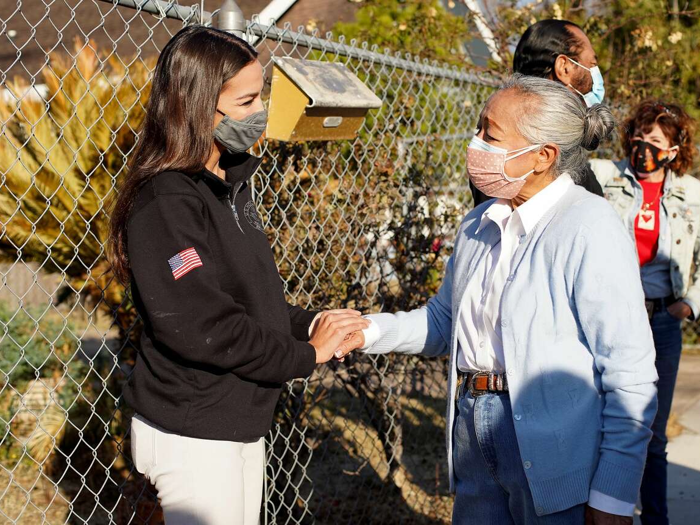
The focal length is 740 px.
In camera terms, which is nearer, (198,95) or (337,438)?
(198,95)

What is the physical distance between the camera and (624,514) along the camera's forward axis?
2.03m

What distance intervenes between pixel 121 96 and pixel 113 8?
1.35m

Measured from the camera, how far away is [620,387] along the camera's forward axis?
80.2 inches

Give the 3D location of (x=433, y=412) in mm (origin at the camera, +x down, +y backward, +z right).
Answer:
(1225, -6001, 681)

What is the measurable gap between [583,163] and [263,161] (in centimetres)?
149

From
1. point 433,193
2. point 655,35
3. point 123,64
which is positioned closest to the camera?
point 123,64

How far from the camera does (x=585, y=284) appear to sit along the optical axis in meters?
2.04

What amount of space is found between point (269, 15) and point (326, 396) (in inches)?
159

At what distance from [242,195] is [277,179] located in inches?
40.3

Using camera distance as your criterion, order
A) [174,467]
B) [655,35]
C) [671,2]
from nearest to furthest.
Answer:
[174,467] → [655,35] → [671,2]

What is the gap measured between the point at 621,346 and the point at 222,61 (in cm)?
140

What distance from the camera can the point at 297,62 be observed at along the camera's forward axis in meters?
3.05

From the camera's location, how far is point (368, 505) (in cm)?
446

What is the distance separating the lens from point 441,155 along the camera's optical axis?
14.7 feet

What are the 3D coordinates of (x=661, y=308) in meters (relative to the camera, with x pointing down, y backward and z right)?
(0.24, -3.88, 1.64)

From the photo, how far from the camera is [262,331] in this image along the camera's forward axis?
2.15 metres

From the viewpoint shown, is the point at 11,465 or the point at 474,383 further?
the point at 11,465

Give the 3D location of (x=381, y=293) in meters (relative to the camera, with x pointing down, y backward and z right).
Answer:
(0.17, -4.16, 0.18)

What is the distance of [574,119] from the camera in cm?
227

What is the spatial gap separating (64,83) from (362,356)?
223 centimetres

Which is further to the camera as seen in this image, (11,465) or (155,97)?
(11,465)

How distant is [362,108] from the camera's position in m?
3.22
